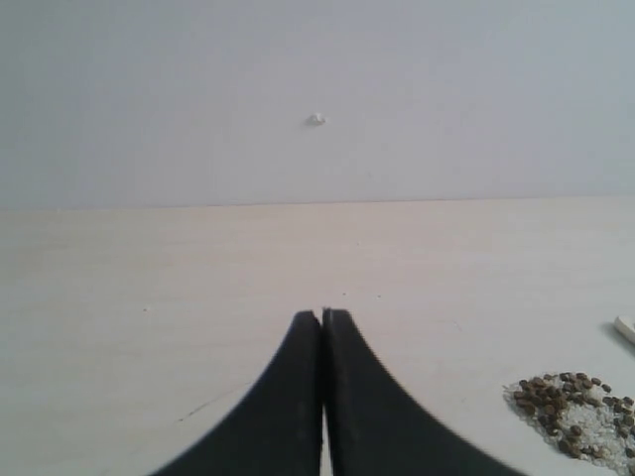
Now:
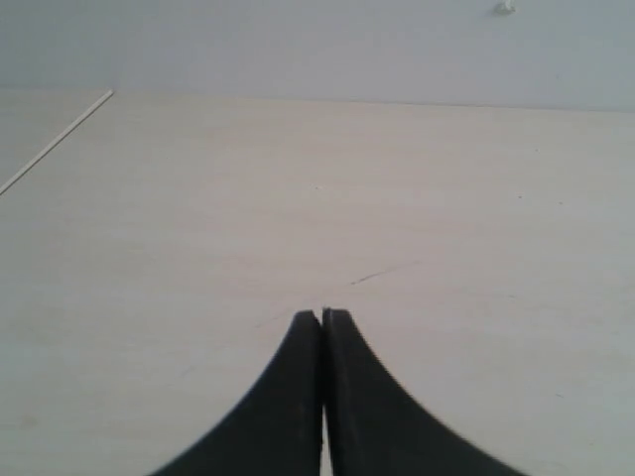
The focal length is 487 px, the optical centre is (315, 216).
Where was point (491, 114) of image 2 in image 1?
[317, 211]
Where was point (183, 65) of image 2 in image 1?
out of view
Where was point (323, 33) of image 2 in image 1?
[147, 145]
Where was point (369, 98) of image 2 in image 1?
[202, 203]
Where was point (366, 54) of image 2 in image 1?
[193, 162]
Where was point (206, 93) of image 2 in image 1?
[19, 209]
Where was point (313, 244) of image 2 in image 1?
[137, 380]
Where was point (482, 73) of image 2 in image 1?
[305, 176]
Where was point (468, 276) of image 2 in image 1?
hidden
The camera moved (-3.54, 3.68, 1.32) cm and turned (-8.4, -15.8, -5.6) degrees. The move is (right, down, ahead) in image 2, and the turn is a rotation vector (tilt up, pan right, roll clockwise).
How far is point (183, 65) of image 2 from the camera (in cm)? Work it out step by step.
Match in image 1: out of view, so can't triangulate
Depth ≈ 67.2 cm
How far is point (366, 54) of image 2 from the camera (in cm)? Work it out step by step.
Match in image 1: (193, 162)
Lens distortion: small
Without the rotation = (193, 162) rotated by (8.4, 15.8, 5.6) degrees = (338, 85)
Disparity in y = 85 - 54 = 31 px
Pixels from centre = 85 - 216 = -131 px
Depth = (focal length * move down - pixels from centre * move ahead) / disparity = (487 * 3.68 - (-131) * 1.32) / 31 = (1792.16 - (-172.92)) / 31 = 1965.08 / 31 = 63.4 cm
